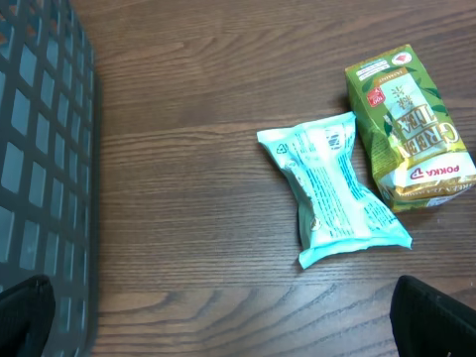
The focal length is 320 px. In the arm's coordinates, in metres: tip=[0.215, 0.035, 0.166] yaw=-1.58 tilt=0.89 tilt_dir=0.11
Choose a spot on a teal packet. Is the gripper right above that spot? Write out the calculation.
Teal packet: at (348, 223)
Spot straight below the gripper: (246, 313)
Offset right in the picture ≈ 0.079 m
Offset up in the picture ≈ 0.061 m
Picture right, in the arm's axes = (cos(yaw), sin(yaw)) = (cos(-1.58), sin(-1.58)) = (-0.009, -1.000)
Picture up, in the arm's axes = (-sin(yaw), cos(yaw)) = (1.000, -0.009)
Move = offset right × picture right + offset up × picture up = 0.079 × (-0.009, -1.000) + 0.061 × (1.000, -0.009) = (0.060, -0.080) m
New position = tip + move = (0.215, 0.035) + (0.060, -0.080) = (0.275, -0.045) m
Length of the move = √(0.060² + (-0.080)²) = 0.100 m
Lined up (within 0.02 m)? 0.100 ≥ 0.02, so no
